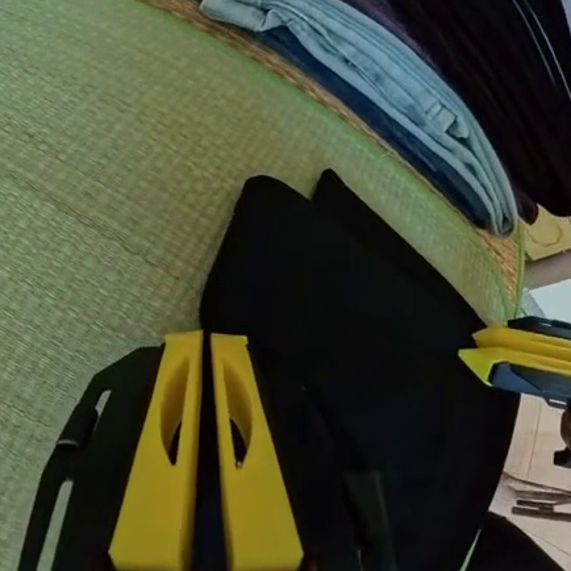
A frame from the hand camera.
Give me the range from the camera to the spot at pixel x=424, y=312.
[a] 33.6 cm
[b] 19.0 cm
a
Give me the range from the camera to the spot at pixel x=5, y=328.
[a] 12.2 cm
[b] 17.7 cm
b
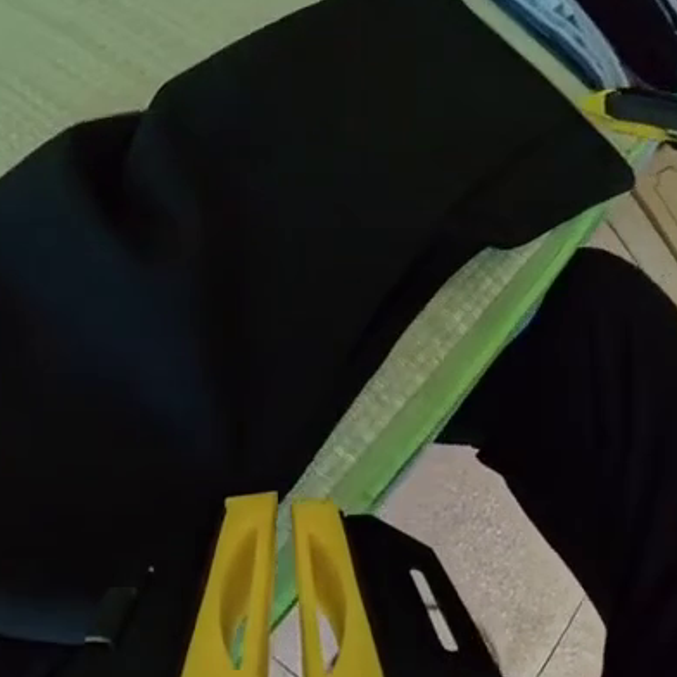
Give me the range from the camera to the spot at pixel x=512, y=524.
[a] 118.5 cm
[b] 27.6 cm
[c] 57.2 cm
a
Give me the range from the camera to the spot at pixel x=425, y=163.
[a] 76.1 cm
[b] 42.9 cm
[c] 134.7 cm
b
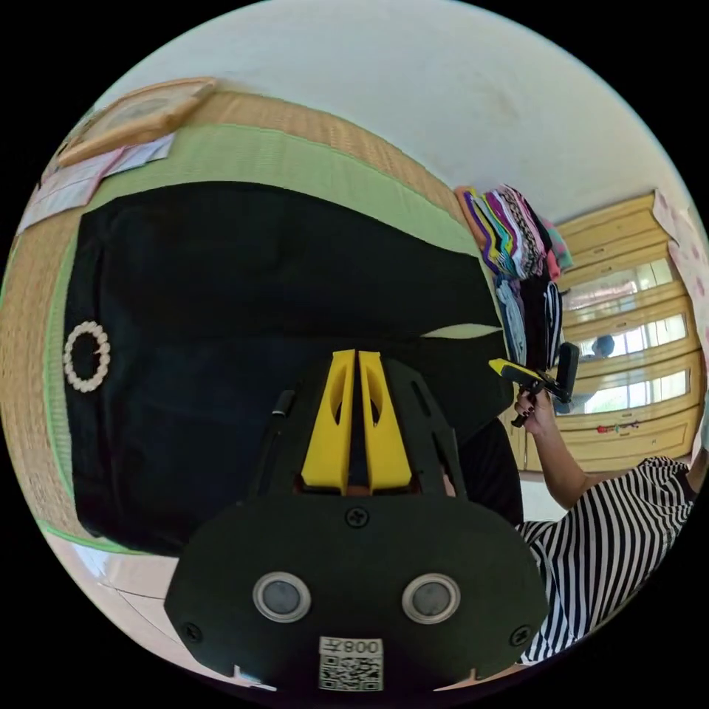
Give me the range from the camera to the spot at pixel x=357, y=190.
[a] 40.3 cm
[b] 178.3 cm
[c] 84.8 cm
a
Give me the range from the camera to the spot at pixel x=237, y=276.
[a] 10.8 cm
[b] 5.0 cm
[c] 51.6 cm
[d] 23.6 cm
d
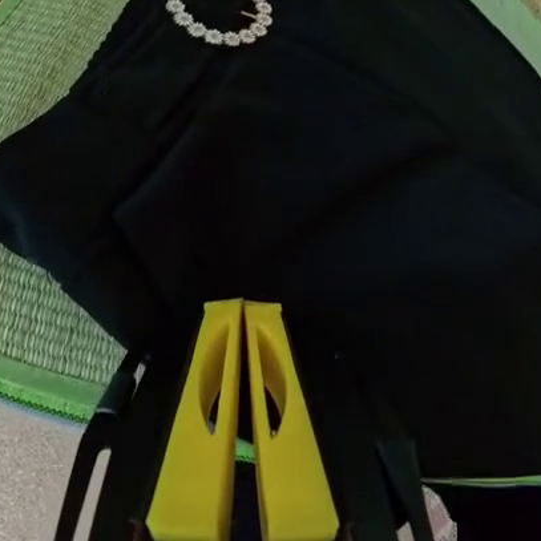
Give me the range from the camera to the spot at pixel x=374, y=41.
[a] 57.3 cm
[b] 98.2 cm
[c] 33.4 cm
c
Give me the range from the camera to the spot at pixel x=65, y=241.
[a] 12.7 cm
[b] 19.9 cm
b
